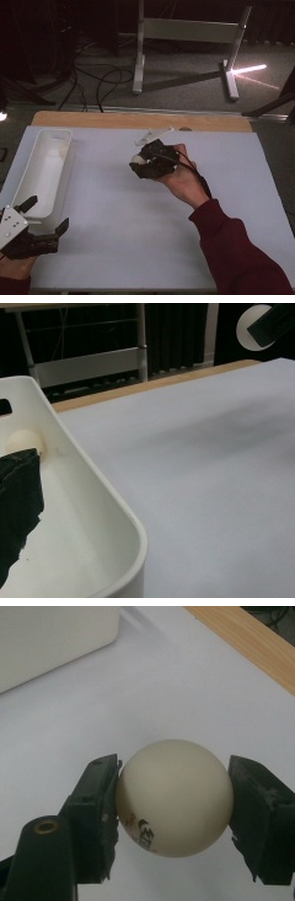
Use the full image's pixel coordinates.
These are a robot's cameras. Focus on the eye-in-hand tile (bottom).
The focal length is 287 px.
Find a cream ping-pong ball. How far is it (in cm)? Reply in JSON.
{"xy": [175, 800], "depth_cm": 8.2}
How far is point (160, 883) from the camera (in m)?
0.215
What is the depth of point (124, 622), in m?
0.348
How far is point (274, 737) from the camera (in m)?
0.288
